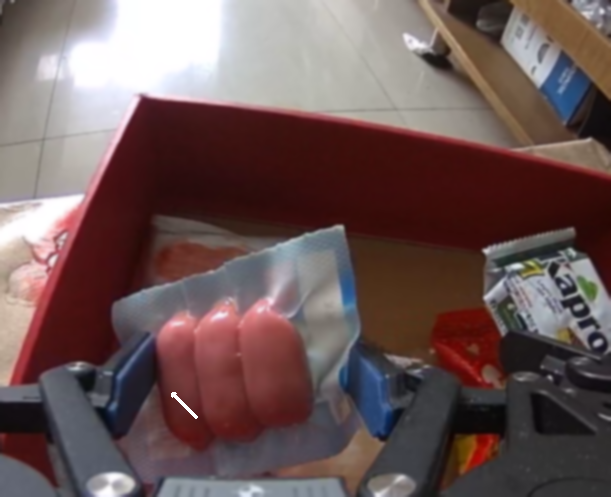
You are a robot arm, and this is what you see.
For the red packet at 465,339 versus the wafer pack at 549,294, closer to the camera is the wafer pack.
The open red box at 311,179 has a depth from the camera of 22.9cm.
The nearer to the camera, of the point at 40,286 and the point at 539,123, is the point at 40,286.
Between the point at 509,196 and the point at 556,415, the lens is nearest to the point at 556,415.
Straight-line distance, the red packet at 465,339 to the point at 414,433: 13.6cm.
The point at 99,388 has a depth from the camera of 9.8cm.
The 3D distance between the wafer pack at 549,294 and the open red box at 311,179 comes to 12.2cm.
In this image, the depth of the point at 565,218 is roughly 23.7cm.
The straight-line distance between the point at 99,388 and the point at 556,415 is 9.8cm.
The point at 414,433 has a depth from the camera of 7.8cm.
